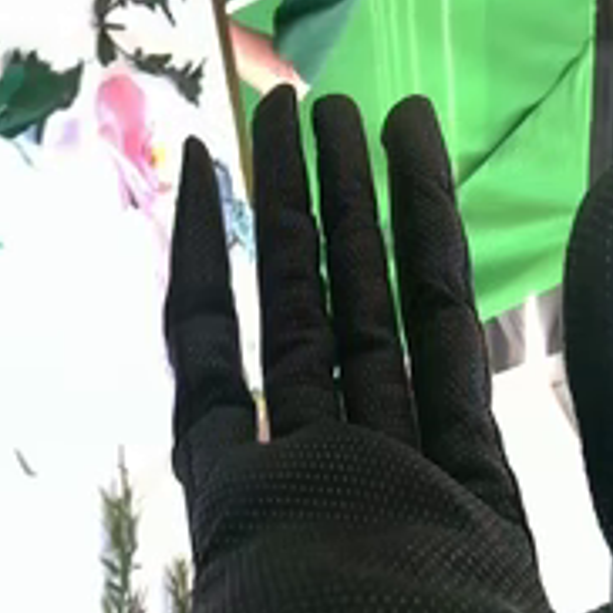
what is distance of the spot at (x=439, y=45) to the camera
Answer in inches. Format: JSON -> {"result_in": 58.3}
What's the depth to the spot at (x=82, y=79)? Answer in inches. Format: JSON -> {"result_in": 8.4}
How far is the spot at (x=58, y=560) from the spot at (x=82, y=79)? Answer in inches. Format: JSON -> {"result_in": 5.4}
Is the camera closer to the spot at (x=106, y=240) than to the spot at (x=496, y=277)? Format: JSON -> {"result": true}
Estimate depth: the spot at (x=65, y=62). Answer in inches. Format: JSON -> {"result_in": 8.0}
